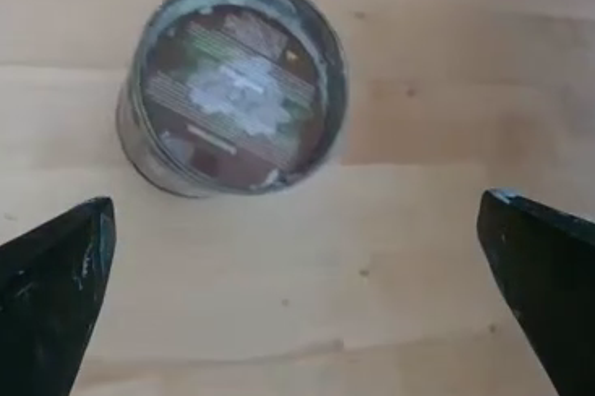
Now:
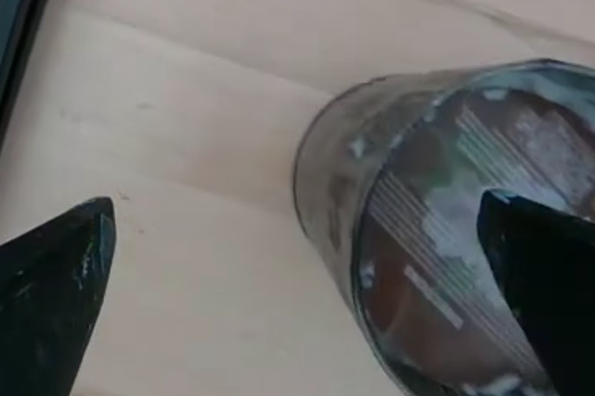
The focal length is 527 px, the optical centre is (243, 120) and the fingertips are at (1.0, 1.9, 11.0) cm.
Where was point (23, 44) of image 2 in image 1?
out of view
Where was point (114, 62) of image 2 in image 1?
out of view
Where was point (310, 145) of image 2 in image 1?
[121, 108]
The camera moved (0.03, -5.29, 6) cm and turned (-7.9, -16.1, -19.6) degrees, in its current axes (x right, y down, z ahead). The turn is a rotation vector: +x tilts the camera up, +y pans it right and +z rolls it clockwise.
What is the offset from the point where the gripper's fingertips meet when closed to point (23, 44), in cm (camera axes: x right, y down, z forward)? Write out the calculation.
Match in image 1: out of view, so can't triangulate
Depth ≈ 17.4 cm
Right of the camera = (x - centre x) · depth / focal length = (23 - 243) · 17.4 / 527 = -7.3 cm
Down from the camera = (y - centre y) · depth / focal length = (44 - 120) · 17.4 / 527 = -2.5 cm
Offset = (right, down, depth) - fingertips = (-7.3, -2.5, 17.4) - (1.0, 1.9, 11.0) = (-8.3, -4.4, 6.4) cm
Would the fingertips close on that exact spot? no
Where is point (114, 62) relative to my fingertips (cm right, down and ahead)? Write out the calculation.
Match in image 1: out of view, so can't triangulate
Depth ≈ 18.1 cm
Right of the camera = (x - centre x) · depth / focal length = (114 - 243) · 18.1 / 527 = -4.4 cm
Down from the camera = (y - centre y) · depth / focal length = (62 - 120) · 18.1 / 527 = -2.0 cm
Offset = (right, down, depth) - fingertips = (-4.4, -2.0, 18.1) - (1.0, 1.9, 11.0) = (-5.4, -3.9, 7.1) cm
Would the fingertips close on that exact spot? no
